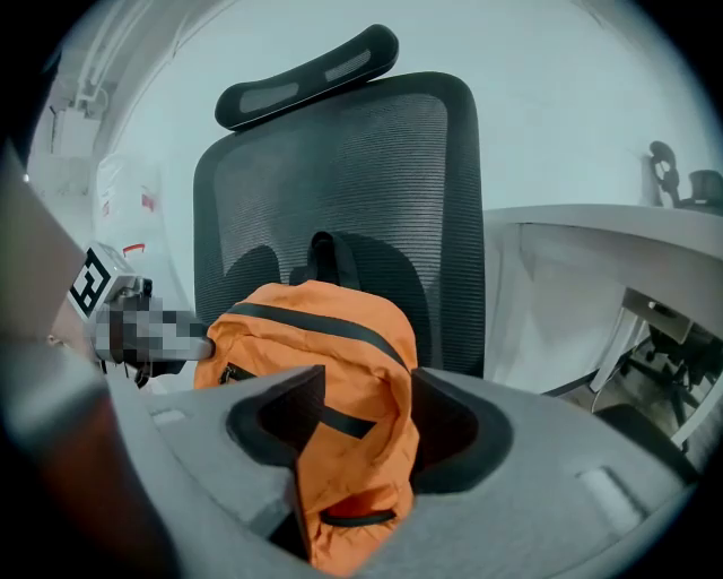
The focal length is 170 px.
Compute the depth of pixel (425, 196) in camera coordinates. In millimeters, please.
187mm
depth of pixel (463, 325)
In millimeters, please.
170mm
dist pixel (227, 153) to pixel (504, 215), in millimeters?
556mm
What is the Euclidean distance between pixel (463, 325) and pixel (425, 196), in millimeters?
157mm
